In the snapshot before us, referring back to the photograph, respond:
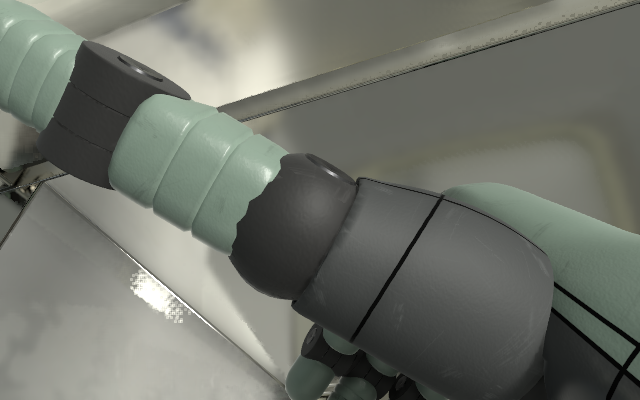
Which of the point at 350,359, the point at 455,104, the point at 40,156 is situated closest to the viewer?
the point at 350,359

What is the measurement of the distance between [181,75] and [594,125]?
249 millimetres

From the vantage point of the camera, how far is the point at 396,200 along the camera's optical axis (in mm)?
83

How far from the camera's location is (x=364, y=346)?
0.083 m

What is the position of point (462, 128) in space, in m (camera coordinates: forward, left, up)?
(0.281, -0.088, 0.044)

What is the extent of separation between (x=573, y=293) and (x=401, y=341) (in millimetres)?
30

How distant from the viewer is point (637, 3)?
0.720 ft

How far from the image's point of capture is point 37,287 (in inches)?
12.63

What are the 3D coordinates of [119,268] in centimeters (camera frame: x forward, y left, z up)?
(39.5, 17.5, -6.0)

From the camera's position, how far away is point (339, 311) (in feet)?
0.258

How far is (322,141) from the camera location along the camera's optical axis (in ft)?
0.970

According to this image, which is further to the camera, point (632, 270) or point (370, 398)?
point (370, 398)

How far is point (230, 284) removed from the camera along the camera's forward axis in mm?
437

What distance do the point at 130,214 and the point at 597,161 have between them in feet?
1.124

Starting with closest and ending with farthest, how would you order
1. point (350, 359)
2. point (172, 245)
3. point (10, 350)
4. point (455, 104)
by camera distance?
1. point (350, 359)
2. point (455, 104)
3. point (10, 350)
4. point (172, 245)

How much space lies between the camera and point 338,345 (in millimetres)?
184

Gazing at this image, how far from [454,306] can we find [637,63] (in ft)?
0.784

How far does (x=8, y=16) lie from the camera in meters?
0.081

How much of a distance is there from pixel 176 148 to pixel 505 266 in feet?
0.200

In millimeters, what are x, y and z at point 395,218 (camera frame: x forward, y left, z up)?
(80, -13, -3)

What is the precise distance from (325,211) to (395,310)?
20 millimetres

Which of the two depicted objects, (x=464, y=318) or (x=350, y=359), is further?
(x=350, y=359)

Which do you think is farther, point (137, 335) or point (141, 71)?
point (137, 335)
